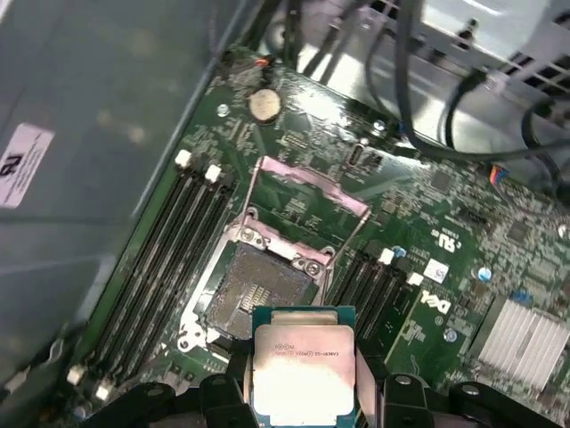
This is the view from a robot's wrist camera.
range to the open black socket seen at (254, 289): 22.4 cm
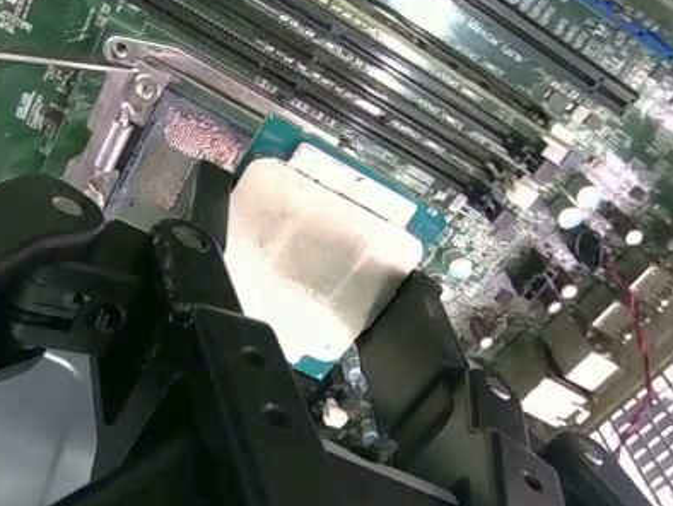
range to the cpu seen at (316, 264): 14.8 cm
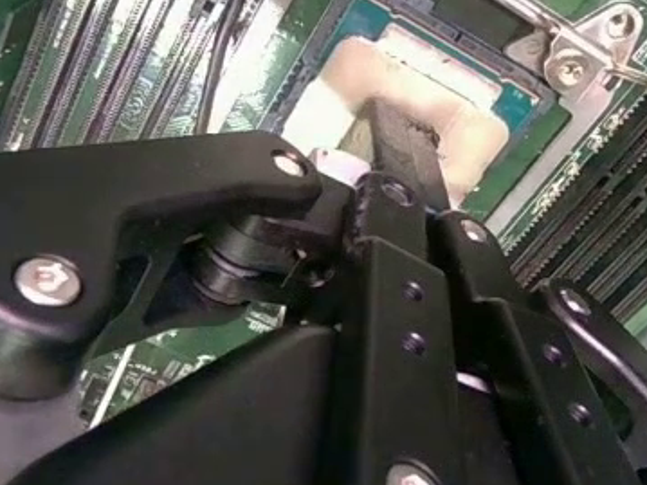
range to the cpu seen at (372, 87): 14.7 cm
